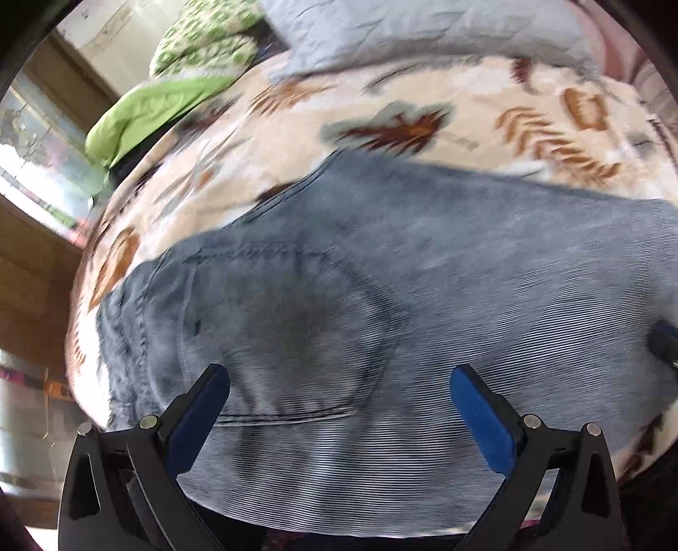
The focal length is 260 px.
**Question:** Depth to the back pocket @ (288,331), please.
**Answer:** It's roughly 0.142 metres from the lens.

**Question:** Would you say point (375,470) lies more than 0.05 metres from where the camera is?
**Answer:** Yes

**Question:** Which would the camera see as farther away: point (320,171) or point (444,421)?
**Answer:** point (320,171)

**Question:** what depth is point (386,408) at
**Answer:** 0.121 metres.

**Question:** I'd like to know the distance between point (299,484) and point (444,421).
**Answer:** About 0.082 metres, straight-line.

**Question:** Now find how far the back pocket @ (288,331) is from point (320,171).
**Answer:** Best guess: 0.124 metres.

**Question:** Is the camera more than 0.066 metres away from point (249,329)?
**Answer:** Yes

